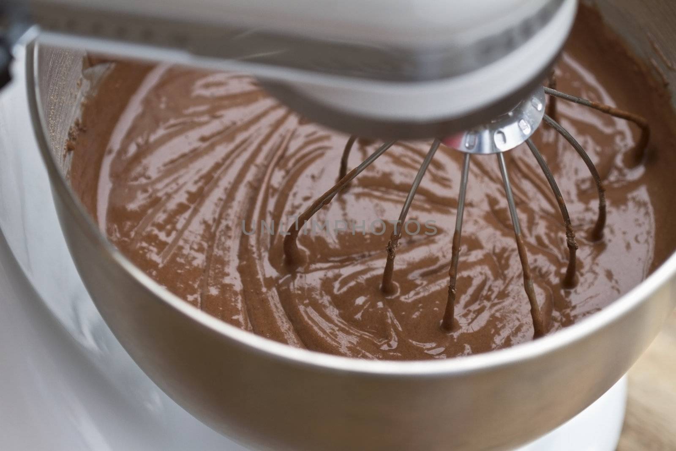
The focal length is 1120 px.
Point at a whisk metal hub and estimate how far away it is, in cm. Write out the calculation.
Position in the image: (503, 129)
Edge pixels: (458, 149), (543, 107)
Size in the image = √((543 - 458)² + (149 - 107)²) = 95 px
True size ≈ 3.9 cm
Distance = focal length × true size / size in the image = 1120 × 3.9 / 95 = 46.0 cm
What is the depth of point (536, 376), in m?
0.365
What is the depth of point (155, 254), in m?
0.566
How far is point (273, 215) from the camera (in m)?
0.580
